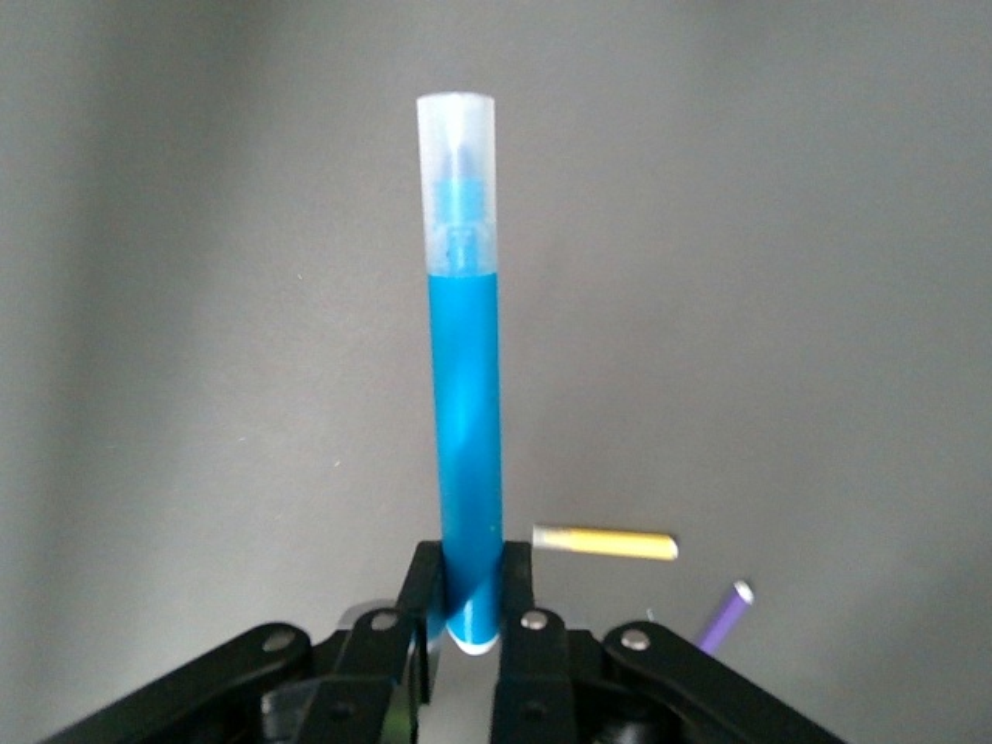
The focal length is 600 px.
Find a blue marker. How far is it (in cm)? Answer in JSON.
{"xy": [456, 120], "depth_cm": 11.7}
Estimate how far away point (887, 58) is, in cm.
37.7
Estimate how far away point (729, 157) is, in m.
0.403
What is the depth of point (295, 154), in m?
0.402
